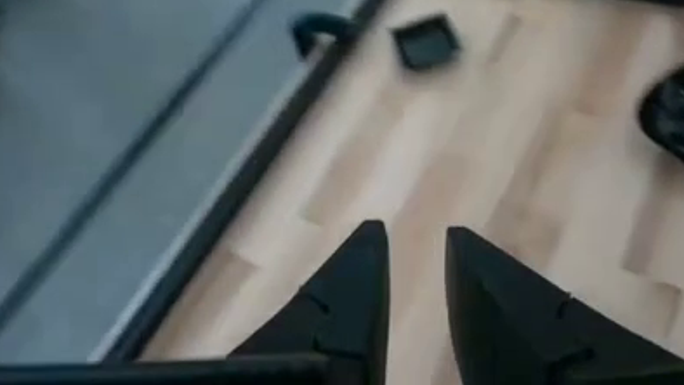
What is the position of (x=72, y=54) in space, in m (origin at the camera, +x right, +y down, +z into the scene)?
(-1.094, -0.561, 2.288)

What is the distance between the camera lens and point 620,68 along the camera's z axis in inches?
19.43

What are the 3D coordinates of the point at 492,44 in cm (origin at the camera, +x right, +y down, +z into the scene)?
(15.1, -15.0, 55.1)

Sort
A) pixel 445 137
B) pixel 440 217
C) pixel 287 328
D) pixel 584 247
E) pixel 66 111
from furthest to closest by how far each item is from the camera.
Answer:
pixel 66 111
pixel 445 137
pixel 440 217
pixel 584 247
pixel 287 328

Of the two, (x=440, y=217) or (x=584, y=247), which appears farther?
(x=440, y=217)

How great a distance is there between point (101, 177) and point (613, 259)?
1.763 m

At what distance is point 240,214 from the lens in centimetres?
53.2

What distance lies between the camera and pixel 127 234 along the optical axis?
5.613 feet

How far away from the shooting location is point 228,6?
2.171m

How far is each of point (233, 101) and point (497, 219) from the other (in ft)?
5.062

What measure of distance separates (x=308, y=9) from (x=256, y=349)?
2087mm

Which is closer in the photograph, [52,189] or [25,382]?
[25,382]

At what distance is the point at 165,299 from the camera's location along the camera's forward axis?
0.496 meters

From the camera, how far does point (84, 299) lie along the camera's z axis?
1628 millimetres

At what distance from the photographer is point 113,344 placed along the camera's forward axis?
0.483 meters

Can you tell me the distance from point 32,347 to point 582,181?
1.602m

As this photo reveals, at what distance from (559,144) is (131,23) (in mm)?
2203

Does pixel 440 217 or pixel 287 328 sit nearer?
pixel 287 328

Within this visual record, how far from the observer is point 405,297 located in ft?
1.466

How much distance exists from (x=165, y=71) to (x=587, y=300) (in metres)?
1.933

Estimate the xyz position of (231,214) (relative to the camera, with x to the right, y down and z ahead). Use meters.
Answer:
(-0.102, 0.019, 0.530)

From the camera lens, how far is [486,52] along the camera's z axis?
1.796 feet

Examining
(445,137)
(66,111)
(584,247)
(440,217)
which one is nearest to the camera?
(584,247)
